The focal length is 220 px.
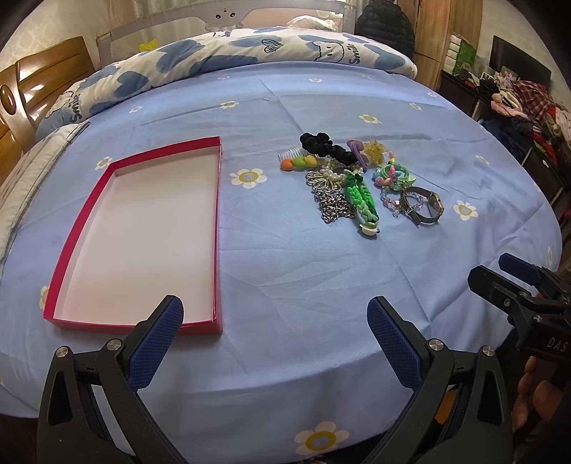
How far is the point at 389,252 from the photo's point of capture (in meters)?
0.20

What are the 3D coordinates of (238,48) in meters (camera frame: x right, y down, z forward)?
(-0.146, -0.745, 0.631)

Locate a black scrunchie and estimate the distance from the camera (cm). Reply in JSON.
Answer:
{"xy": [321, 143], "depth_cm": 28.1}

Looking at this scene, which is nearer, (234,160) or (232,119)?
(234,160)

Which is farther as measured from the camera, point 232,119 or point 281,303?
point 232,119

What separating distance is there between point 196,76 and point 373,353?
3.208ft

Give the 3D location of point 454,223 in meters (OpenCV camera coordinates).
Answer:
(0.244, -0.017, 0.226)

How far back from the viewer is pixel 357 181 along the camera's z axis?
0.26m

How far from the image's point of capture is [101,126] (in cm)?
47.6

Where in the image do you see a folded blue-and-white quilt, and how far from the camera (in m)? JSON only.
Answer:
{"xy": [228, 54], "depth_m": 0.634}

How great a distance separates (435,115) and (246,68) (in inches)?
27.93

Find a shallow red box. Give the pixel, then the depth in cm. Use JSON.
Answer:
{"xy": [218, 228], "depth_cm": 21.2}

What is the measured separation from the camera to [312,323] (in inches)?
6.44

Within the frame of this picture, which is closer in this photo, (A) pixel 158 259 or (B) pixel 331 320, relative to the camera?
(B) pixel 331 320

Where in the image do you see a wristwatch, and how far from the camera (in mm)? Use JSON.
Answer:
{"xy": [424, 207], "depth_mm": 247}

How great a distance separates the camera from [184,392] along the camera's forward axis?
127 mm

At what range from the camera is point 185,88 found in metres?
0.58

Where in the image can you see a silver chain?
[334,205]

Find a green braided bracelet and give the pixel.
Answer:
(361, 198)

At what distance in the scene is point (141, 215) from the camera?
246mm

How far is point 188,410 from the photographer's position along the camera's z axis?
0.12 m

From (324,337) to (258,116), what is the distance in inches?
16.29

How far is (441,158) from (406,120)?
0.17 m
